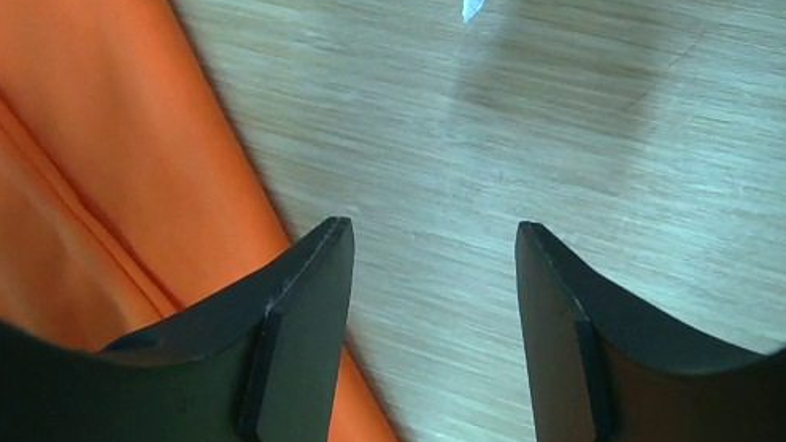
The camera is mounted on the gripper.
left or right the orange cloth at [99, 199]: left
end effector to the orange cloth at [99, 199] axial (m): 0.07
